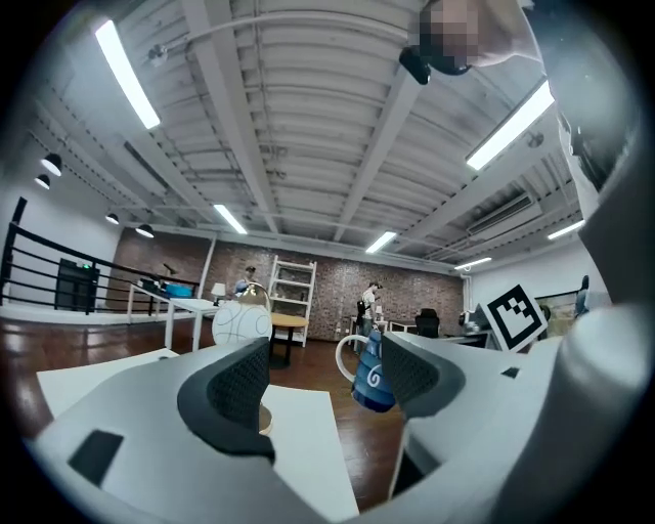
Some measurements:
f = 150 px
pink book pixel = Pink book not visible.
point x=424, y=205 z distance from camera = 8 feet.
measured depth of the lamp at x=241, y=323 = 1 foot.
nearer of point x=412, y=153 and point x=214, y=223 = Point x=412, y=153.
